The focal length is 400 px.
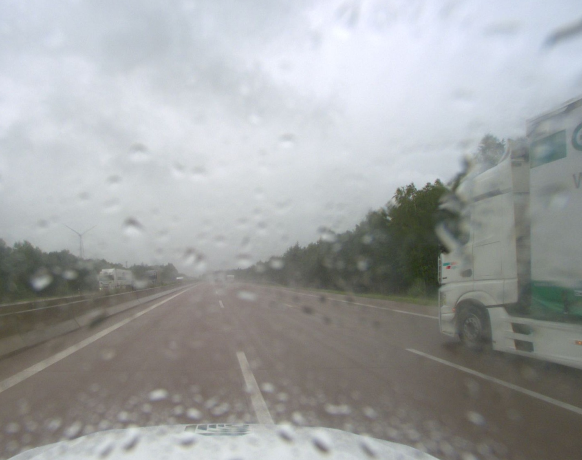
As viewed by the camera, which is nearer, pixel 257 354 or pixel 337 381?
pixel 337 381

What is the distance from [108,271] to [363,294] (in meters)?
47.5

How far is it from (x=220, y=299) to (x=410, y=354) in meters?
18.3

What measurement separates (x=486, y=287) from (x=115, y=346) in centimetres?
758

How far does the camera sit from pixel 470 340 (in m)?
8.73

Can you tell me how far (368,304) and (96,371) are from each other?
17.1m

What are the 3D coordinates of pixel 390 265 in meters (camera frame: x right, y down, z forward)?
(13.38, 5.29, 60.28)

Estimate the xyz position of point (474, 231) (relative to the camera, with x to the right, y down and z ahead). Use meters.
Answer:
(3.29, 0.08, 8.31)

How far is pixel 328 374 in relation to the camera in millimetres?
6171

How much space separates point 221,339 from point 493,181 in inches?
249

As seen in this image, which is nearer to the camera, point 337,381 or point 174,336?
point 337,381

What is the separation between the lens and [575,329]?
6.47m

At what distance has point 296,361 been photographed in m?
6.96

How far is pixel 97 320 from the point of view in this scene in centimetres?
1235

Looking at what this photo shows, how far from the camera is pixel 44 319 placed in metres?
8.87

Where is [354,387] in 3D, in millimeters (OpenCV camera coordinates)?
(794, 2074, 5343)

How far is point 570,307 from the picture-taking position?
6.73 metres

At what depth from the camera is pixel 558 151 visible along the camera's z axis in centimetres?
714

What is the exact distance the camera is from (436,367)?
684 centimetres

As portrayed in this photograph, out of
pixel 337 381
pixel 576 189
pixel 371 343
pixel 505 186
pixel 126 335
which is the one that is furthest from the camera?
pixel 126 335

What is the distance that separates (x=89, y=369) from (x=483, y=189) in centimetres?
791

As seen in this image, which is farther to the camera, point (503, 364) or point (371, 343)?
point (371, 343)

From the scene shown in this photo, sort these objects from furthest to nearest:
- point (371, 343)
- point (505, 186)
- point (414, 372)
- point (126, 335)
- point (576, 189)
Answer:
point (126, 335)
point (371, 343)
point (505, 186)
point (576, 189)
point (414, 372)
